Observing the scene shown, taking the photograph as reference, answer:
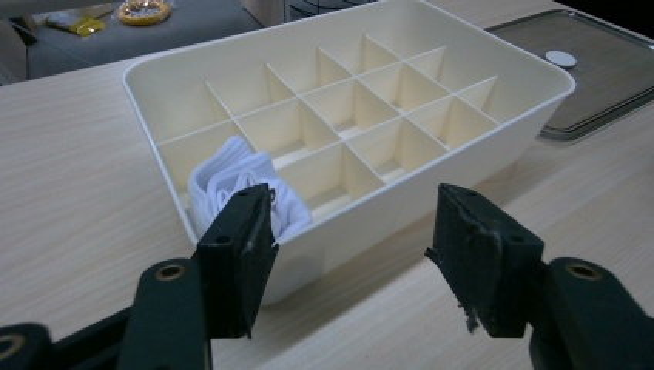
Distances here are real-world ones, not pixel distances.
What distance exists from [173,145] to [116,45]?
2043mm

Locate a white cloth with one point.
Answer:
[242,182]

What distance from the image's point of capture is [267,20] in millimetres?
1954

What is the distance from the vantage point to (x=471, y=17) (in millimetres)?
515

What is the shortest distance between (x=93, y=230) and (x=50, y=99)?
0.664 ft

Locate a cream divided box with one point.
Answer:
[494,77]

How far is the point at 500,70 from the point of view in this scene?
297 mm

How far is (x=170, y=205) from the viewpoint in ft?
0.855

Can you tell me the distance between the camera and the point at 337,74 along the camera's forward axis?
32.5 cm

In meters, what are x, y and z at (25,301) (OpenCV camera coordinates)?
(-0.187, 0.072, 0.206)

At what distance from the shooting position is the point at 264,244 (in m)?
0.089

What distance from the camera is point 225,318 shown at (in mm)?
73

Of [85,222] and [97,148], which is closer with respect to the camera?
[85,222]

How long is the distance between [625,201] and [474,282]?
297 mm

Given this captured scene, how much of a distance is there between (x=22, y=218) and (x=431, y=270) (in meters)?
0.299

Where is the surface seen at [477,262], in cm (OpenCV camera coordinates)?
(3.5, 1.8, 7.8)

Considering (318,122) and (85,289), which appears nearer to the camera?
(85,289)

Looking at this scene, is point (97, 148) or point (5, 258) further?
point (97, 148)

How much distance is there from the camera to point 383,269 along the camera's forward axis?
230 millimetres
